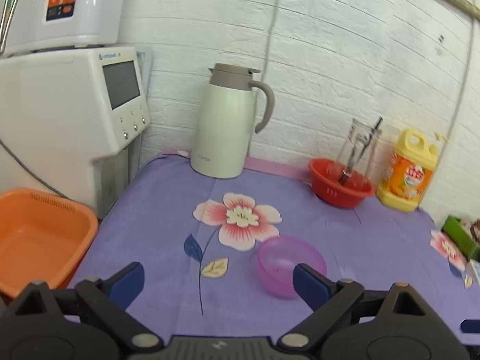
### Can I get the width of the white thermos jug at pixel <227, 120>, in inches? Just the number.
5.8

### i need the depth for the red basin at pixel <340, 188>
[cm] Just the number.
52.3

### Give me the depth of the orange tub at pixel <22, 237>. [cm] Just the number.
52.1

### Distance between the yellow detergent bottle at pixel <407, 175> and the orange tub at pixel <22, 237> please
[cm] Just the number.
106.5

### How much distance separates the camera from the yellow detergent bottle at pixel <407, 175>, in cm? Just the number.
57.5

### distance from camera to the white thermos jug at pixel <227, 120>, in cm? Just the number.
52.5

